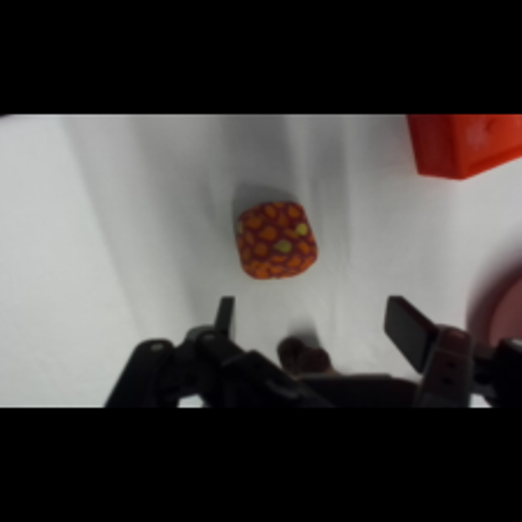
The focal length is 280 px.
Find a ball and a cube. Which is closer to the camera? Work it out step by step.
Ball: at (276, 241), depth: about 21.2 cm
Cube: at (467, 143), depth: about 18.9 cm
Comparison: 18.9 < 21.2
Answer: cube
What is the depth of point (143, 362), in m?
0.093
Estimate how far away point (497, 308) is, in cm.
28.5
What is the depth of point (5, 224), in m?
0.242
